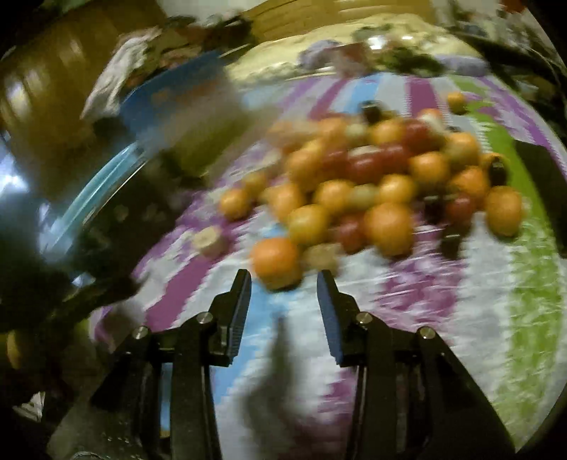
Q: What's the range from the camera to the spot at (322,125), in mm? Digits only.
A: 210
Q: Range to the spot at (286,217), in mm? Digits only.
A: 198
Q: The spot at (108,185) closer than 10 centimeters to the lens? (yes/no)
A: No
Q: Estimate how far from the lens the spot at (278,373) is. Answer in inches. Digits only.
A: 4.6
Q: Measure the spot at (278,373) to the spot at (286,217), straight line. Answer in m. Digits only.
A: 0.132
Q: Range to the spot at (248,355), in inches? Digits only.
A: 5.2
